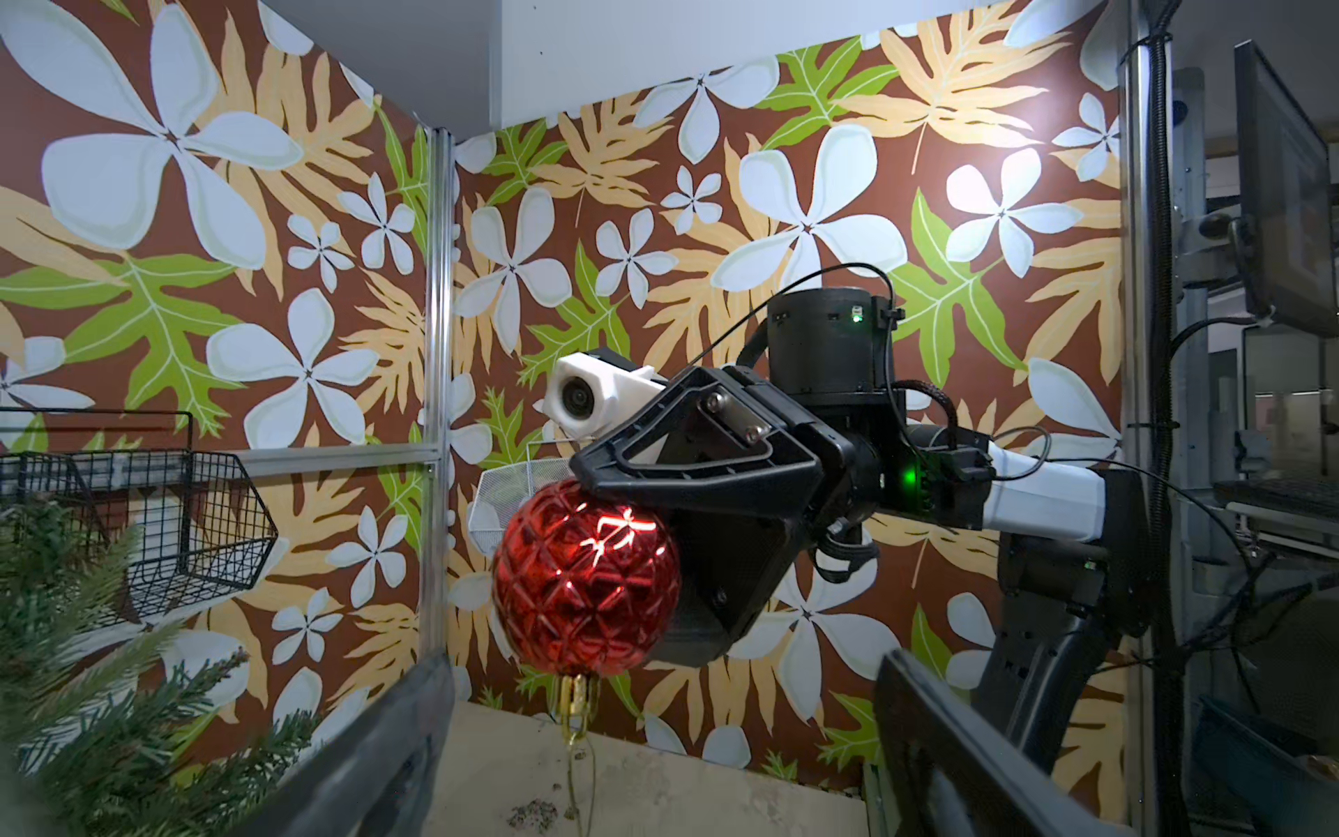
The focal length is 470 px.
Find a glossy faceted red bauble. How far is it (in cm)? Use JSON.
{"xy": [588, 556], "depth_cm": 12.5}
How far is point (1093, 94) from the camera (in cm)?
55.3
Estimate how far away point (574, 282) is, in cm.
78.7
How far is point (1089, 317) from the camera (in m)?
0.554
